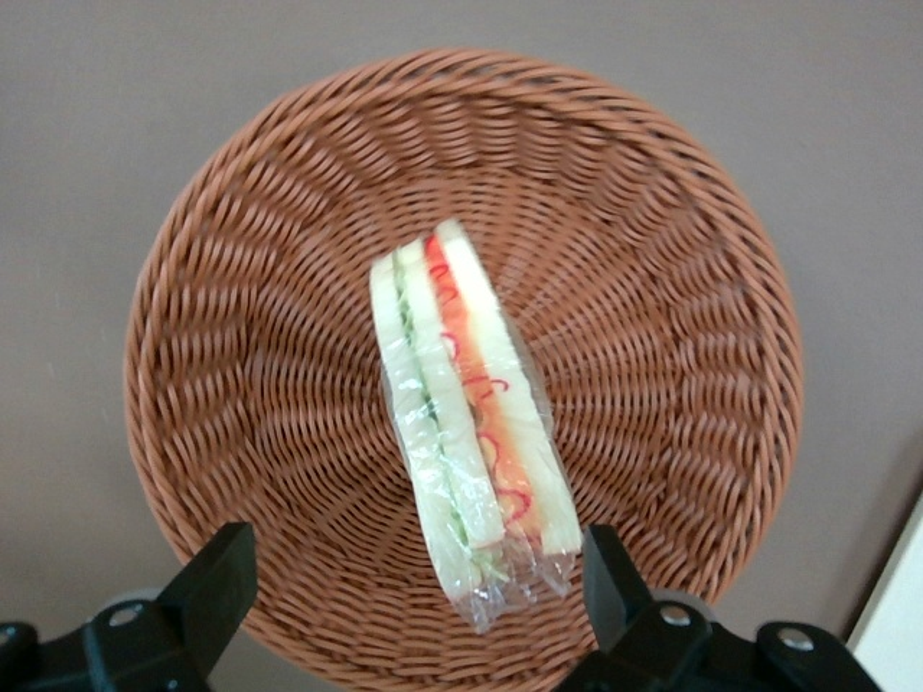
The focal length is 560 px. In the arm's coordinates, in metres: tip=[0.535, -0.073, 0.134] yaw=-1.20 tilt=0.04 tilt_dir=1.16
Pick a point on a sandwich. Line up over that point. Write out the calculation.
Sandwich: pixel (470, 417)
Going straight down, the gripper lands at: (429, 506)
Error right in the image ≈ 0.013 m
Error up in the image ≈ 0.026 m
Image right, in the arm's axes = (cos(yaw), sin(yaw)) = (cos(-1.20), sin(-1.20)) = (0.362, -0.932)
Image up, in the arm's axes = (-sin(yaw), cos(yaw)) = (0.932, 0.362)
Move = error right * image right + error up * image up = 0.013 * (0.362, -0.932) + 0.026 * (0.932, 0.362) = (0.029, -0.003) m
Goal = tip + move = (0.535, -0.073) + (0.029, -0.003) = (0.564, -0.076) m
Length of the move = sqrt(0.029^2 + (-0.003)^2) = 0.029 m
Lined up already (within 0.02 m)? 0.029 >= 0.02, so no
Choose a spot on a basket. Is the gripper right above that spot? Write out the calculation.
Basket: pixel (258, 289)
Going straight down, the gripper lands at: (429, 506)
Error right in the image ≈ -0.092 m
Error up in the image ≈ 0.069 m
Image right, in the arm's axes = (cos(yaw), sin(yaw)) = (cos(-1.20), sin(-1.20)) = (0.362, -0.932)
Image up, in the arm's axes = (-sin(yaw), cos(yaw)) = (0.932, 0.362)
Move = error right * image right + error up * image up = -0.092 * (0.362, -0.932) + 0.069 * (0.932, 0.362) = (0.031, 0.111) m
Goal = tip + move = (0.535, -0.073) + (0.031, 0.111) = (0.566, 0.038) m
Length of the move = sqrt(0.031^2 + 0.111^2) = 0.115 m
Lined up (within 0.02 m)? 0.115 >= 0.02, so no
